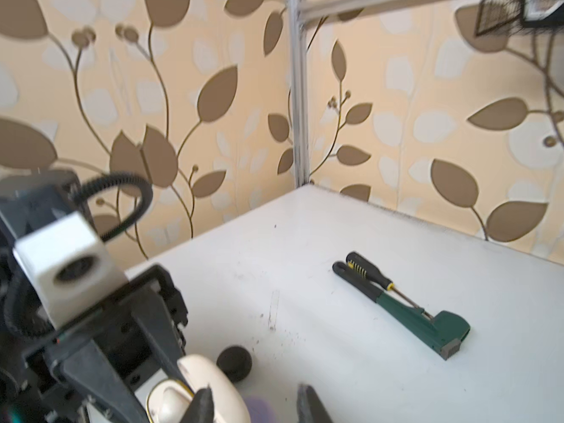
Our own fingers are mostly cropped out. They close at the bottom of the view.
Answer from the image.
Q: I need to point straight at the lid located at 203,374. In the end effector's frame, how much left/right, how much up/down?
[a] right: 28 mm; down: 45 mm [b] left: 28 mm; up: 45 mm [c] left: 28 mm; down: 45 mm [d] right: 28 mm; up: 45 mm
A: c
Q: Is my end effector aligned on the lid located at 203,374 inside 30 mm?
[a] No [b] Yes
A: a
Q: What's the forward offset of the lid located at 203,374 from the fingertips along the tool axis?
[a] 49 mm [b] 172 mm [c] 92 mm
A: a
